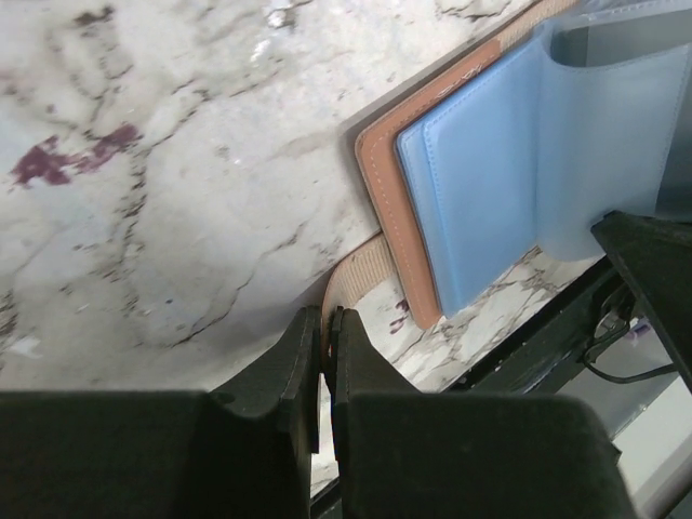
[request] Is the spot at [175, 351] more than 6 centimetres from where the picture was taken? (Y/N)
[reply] Y.
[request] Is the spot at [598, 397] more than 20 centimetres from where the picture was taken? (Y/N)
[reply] Y.
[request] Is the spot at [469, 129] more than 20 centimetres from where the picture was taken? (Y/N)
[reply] N.
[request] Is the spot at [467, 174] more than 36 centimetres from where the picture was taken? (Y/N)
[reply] N.
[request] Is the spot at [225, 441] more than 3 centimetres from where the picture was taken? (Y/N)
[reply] Y.
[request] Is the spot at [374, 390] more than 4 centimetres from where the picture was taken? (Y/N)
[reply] Y.
